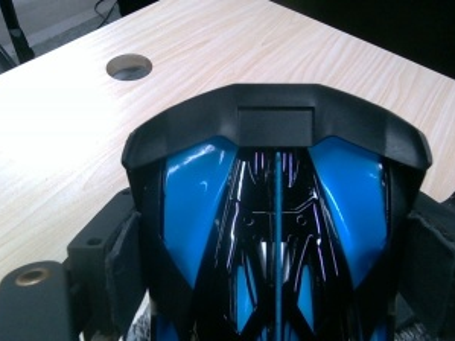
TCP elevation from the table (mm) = 132
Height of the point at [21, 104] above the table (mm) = 0
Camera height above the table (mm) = 227
